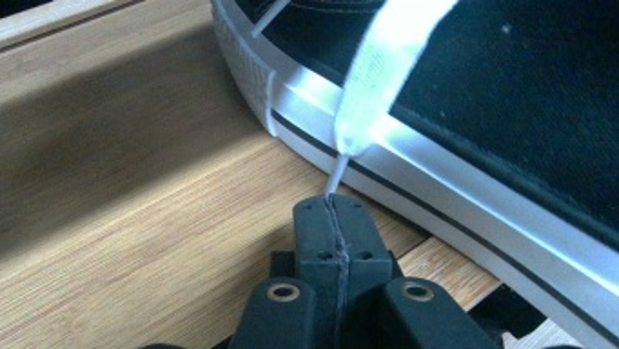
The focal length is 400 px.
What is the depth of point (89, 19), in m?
0.191
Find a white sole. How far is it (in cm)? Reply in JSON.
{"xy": [471, 208], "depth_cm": 10.1}
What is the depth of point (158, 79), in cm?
16.4
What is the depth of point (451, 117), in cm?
10.8
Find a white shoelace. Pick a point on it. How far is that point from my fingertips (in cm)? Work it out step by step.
Where the fingertips would meet: at (325, 225), depth ≈ 11.2 cm
White shoelace: at (378, 75), depth ≈ 10.4 cm
Forward = object depth - fingertip depth = 10.4 - 11.2 = -0.8 cm
Right of the fingertips ≈ 1.3 cm
Down from the fingertips ≈ -4.0 cm
Total distance = √(forward² + right² + down²) = √((-0.8)² + 1.3² + (-4.0)²) = 4.3 cm
